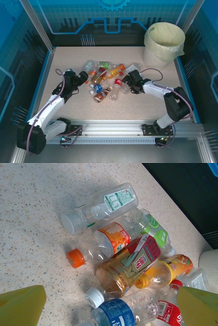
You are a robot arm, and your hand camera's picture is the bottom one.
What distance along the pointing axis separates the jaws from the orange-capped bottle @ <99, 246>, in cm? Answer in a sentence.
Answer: That'd be 12.7cm.
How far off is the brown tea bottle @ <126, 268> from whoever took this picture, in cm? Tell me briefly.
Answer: 22.3cm or so.
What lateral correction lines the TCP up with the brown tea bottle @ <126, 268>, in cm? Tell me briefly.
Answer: About 2.6cm right, I think.
